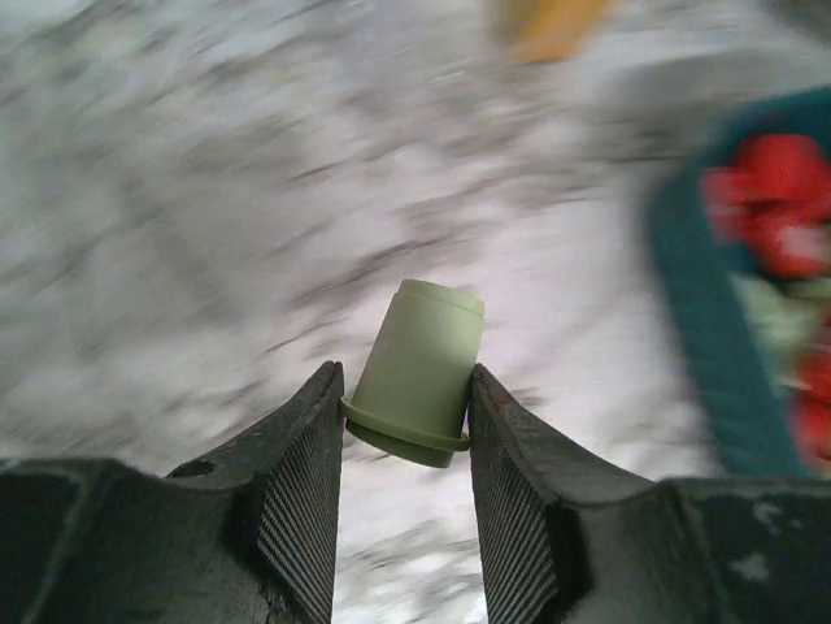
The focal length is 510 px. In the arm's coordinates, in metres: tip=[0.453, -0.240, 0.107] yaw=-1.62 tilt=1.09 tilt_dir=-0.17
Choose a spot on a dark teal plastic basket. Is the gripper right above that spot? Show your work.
Dark teal plastic basket: pixel (743, 406)
Spot straight below the gripper: (393, 374)
Error right in the picture ≈ 0.184 m
Error up in the picture ≈ -0.007 m
Picture right, in the arm's axes = (cos(yaw), sin(yaw)) = (cos(-1.62), sin(-1.62)) = (-0.049, -0.999)
Picture up, in the arm's axes = (-sin(yaw), cos(yaw)) = (0.999, -0.049)
Move = error right · picture right + error up · picture up = 0.184 · (-0.049, -0.999) + (-0.007) · (0.999, -0.049) = (-0.016, -0.183) m
New position = tip + move = (0.453, -0.240) + (-0.016, -0.183) = (0.437, -0.423) m
Length of the move = √((-0.016)² + (-0.183)²) = 0.184 m
Lined up (within 0.02 m)? 0.184 ≥ 0.02, so no
